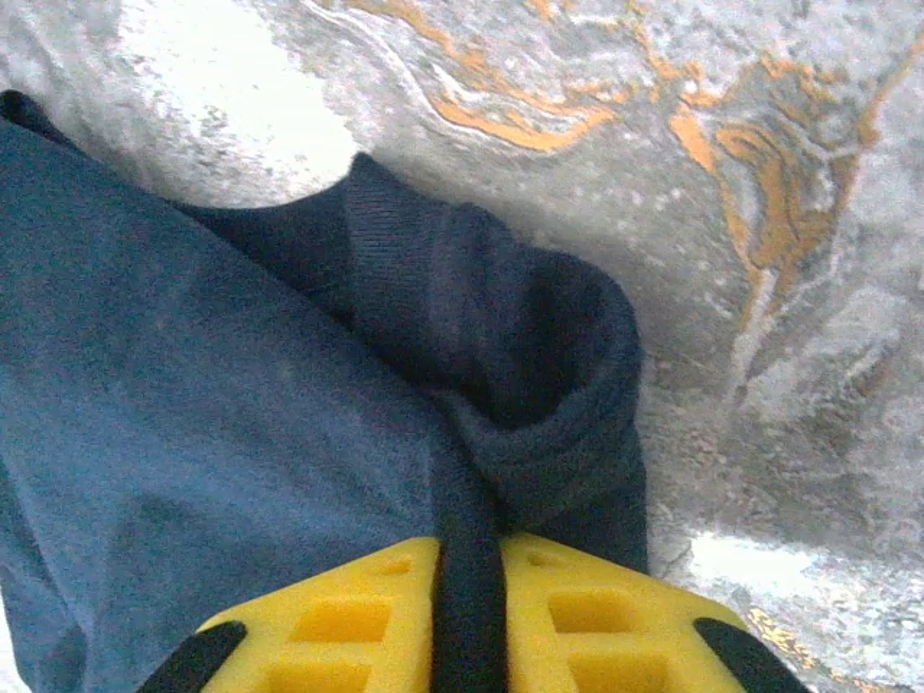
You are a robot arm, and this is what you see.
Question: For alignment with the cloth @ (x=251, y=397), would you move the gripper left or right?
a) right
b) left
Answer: b) left

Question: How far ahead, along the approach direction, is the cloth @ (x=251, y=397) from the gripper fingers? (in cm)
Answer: 2.8 cm

